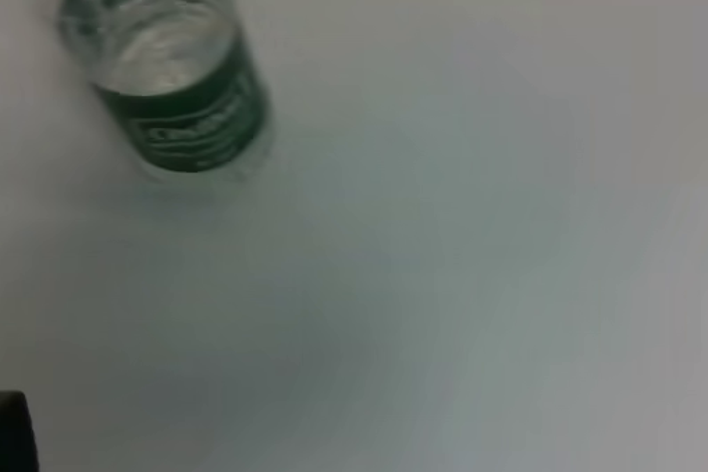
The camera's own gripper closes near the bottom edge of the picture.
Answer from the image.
| the bottle along-axis offset from the gripper tips | 171 millimetres. |
| L/R of the bottle w.r.t. gripper | Left. |
| Hand cam up/down from the gripper's centerline for the bottle | Up. |
